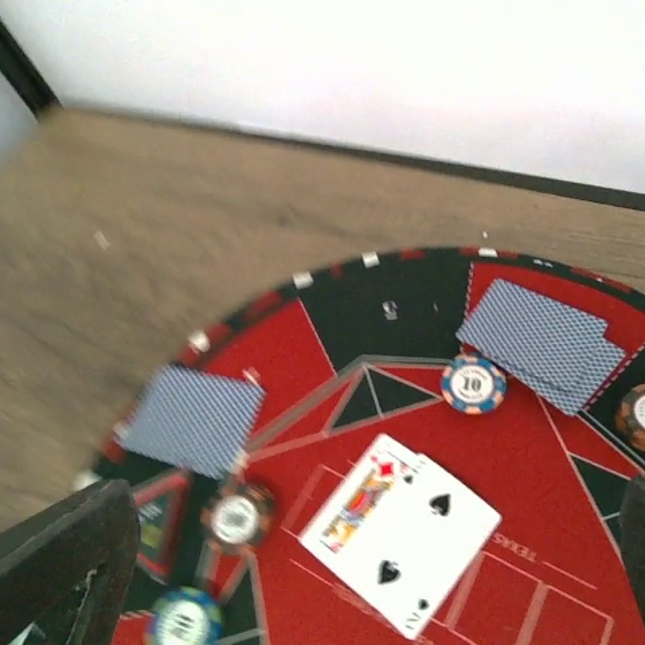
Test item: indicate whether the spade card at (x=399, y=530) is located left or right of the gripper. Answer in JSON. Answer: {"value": "right"}
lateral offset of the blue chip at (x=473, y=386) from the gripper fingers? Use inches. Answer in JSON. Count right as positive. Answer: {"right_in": 2.5}
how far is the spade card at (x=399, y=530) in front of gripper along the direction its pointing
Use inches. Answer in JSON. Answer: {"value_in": 6.2}
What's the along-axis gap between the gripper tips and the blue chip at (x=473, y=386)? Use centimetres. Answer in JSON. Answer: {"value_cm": 22.4}
